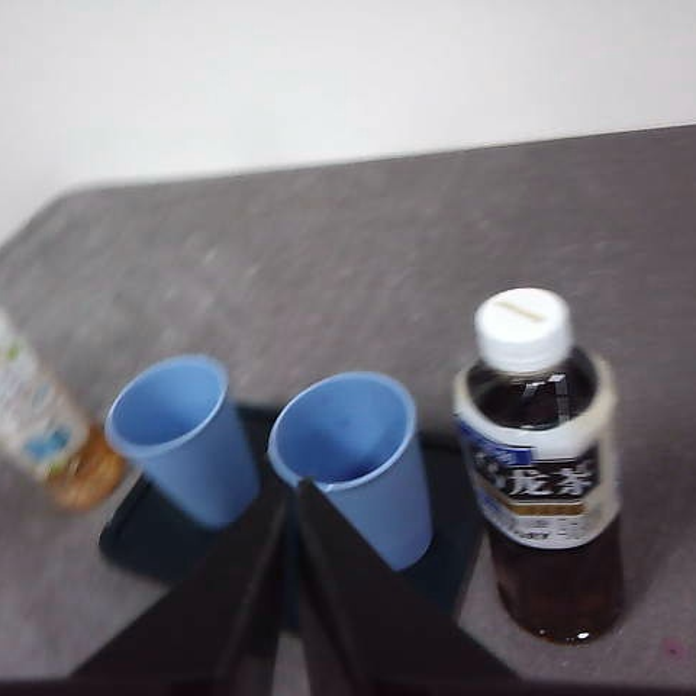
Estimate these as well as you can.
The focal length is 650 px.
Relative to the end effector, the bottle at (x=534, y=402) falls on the right.
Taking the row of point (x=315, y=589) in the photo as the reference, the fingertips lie above it.
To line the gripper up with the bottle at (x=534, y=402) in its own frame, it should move 3.6 inches to the right and 1.4 inches down.
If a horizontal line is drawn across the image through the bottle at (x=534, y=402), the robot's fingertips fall below it.
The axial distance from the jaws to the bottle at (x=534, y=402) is 4.5 inches.
